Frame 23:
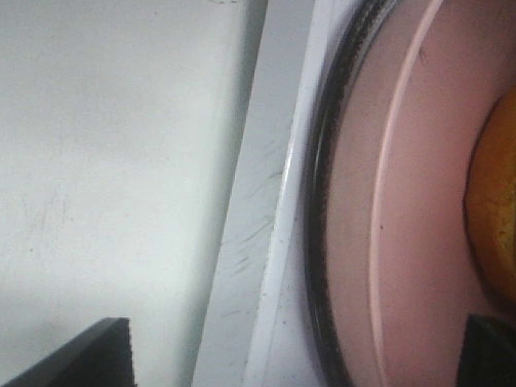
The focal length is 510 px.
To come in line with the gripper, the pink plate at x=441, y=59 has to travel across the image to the left.
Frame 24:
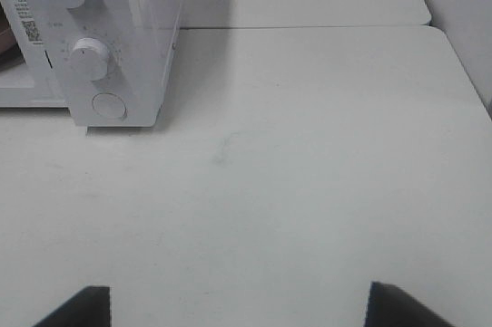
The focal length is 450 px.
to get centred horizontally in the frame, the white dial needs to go right.
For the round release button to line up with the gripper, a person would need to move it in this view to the right.
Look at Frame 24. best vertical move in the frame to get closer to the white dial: up
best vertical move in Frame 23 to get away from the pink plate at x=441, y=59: down
